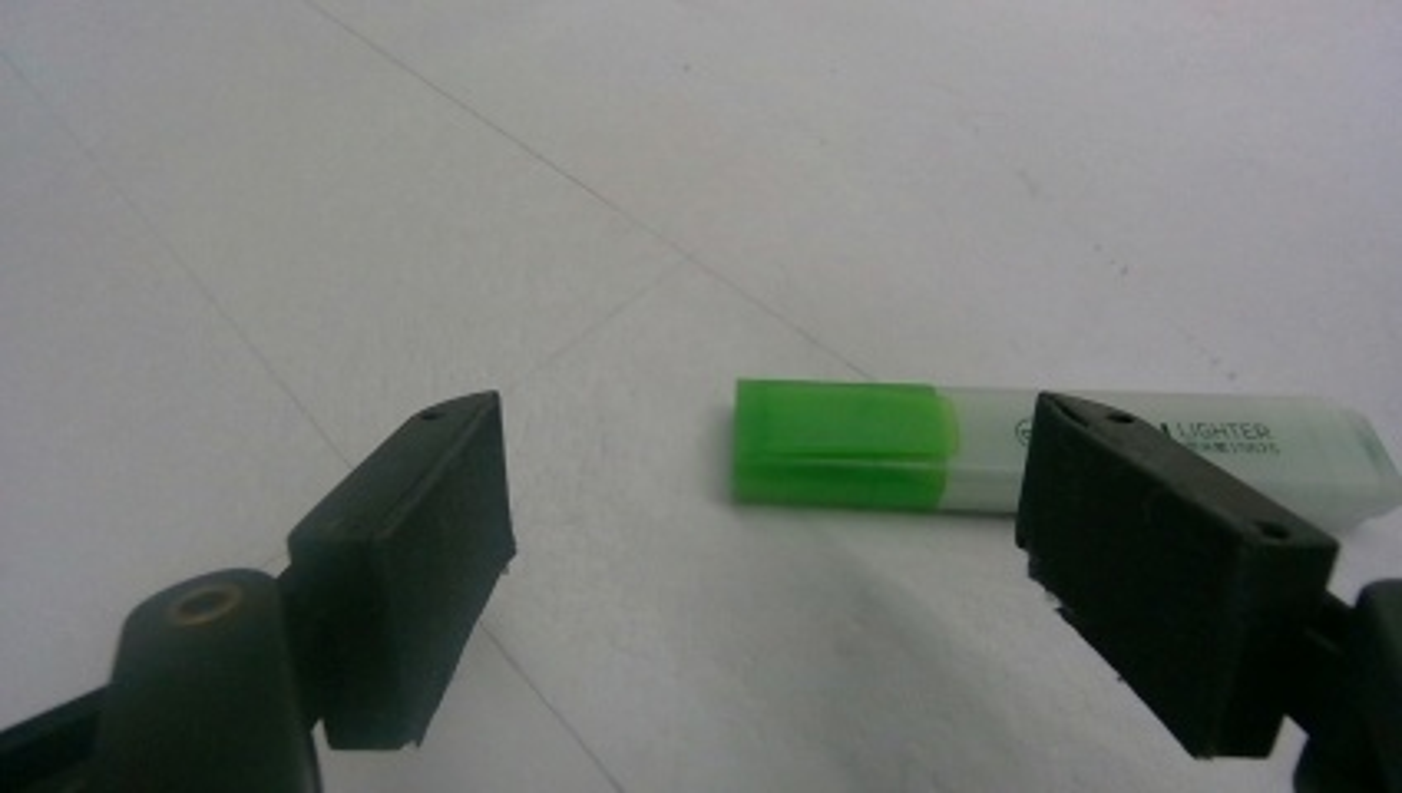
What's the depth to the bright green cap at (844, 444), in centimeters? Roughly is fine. Approximately 14 centimeters.
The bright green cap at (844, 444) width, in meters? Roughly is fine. It measures about 0.02 meters.
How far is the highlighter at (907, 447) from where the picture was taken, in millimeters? The depth is 136 millimeters.
